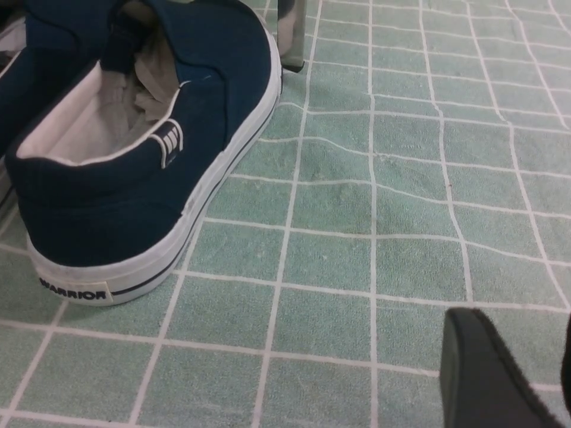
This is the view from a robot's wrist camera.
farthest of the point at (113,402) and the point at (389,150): the point at (389,150)
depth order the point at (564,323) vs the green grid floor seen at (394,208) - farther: the green grid floor seen at (394,208)
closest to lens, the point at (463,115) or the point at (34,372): the point at (34,372)
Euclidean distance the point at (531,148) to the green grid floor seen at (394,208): 13.0 cm
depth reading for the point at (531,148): 37.8 cm
